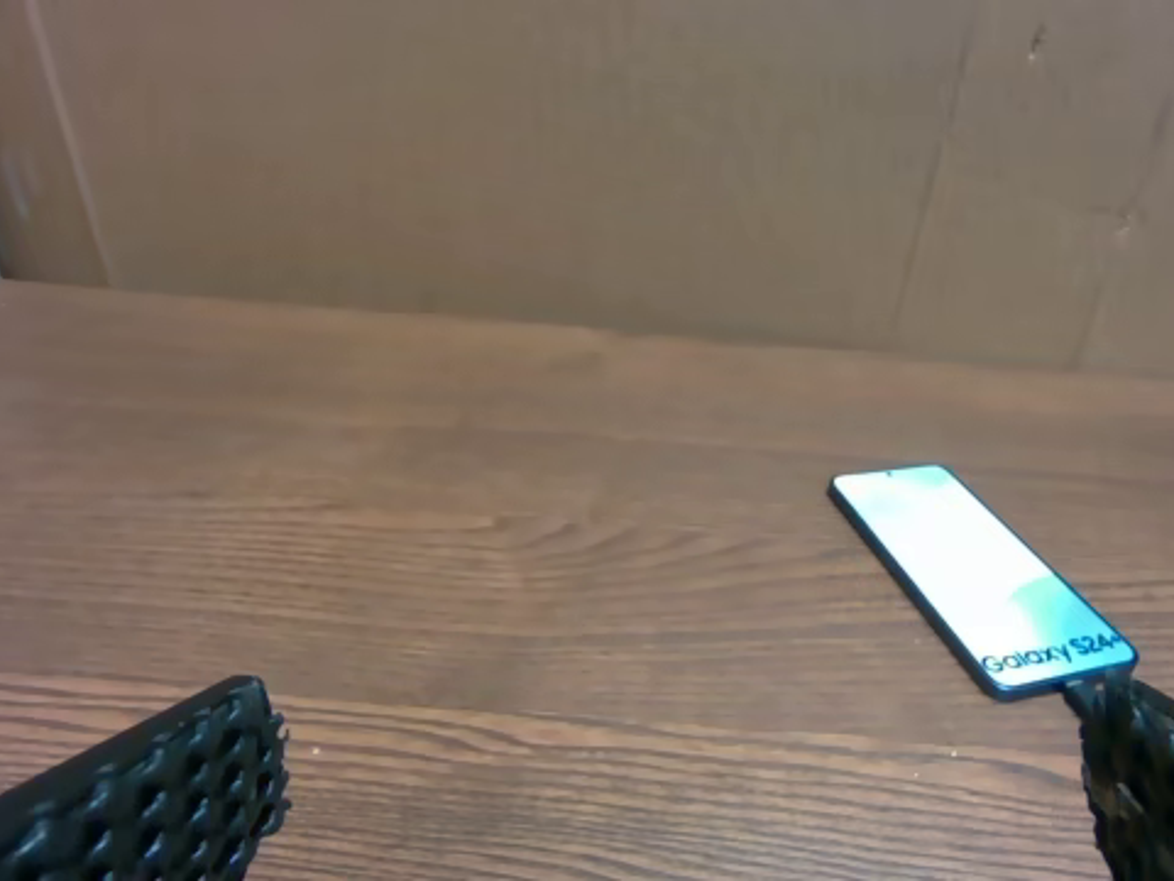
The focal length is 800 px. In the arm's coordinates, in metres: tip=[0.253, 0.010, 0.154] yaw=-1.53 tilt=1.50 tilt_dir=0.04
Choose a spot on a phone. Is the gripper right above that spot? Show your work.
Phone: at (1033, 639)
Where the gripper would land: below the image
Error right in the image ~ 0.175 m
Error up in the image ~ 0.188 m
Image right, in the arm's axes = (cos(yaw), sin(yaw)) = (cos(-1.53), sin(-1.53)) = (0.041, -0.999)
Image up, in the arm's axes = (-sin(yaw), cos(yaw)) = (0.999, 0.041)
Move = error right * image right + error up * image up = 0.175 * (0.041, -0.999) + 0.188 * (0.999, 0.041) = (0.195, -0.167) m
Goal = tip + move = (0.253, 0.010) + (0.195, -0.167) = (0.448, -0.157) m
Length of the move = sqrt(0.195**2 + (-0.167)**2) = 0.257 m
Lined up (within 0.02 m)? 0.257 >= 0.02, so no
